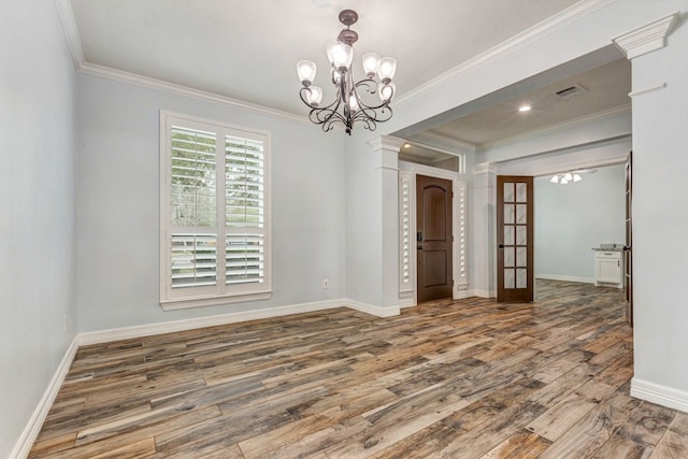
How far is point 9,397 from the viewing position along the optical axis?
146 centimetres

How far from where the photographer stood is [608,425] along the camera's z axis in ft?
6.01

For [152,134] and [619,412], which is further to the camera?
[152,134]

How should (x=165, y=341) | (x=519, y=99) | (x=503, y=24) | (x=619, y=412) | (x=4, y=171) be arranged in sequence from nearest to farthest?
(x=4, y=171)
(x=619, y=412)
(x=503, y=24)
(x=165, y=341)
(x=519, y=99)

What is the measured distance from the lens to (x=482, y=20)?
2572mm

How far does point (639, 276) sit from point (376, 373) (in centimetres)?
191

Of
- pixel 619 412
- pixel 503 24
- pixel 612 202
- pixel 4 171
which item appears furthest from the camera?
pixel 612 202

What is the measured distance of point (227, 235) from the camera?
3.94m

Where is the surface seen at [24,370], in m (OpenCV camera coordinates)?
(-1.63, 0.72, 1.66)

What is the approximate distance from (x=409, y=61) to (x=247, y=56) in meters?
1.55

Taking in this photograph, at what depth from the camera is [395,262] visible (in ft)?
14.7

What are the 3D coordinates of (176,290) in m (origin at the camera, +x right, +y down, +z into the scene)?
(-1.88, 0.69, 3.65)

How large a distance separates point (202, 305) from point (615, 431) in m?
3.75

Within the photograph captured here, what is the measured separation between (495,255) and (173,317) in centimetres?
513

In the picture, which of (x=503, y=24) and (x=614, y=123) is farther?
(x=614, y=123)

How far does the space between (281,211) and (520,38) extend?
3176mm

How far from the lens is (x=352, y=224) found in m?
4.88

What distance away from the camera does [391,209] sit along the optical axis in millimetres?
4465

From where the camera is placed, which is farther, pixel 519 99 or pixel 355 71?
pixel 519 99

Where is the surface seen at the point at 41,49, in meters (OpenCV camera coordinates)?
(-1.83, -1.09, 1.96)

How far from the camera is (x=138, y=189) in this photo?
3.46 metres

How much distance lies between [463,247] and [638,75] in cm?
388

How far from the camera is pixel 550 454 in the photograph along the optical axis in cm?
158
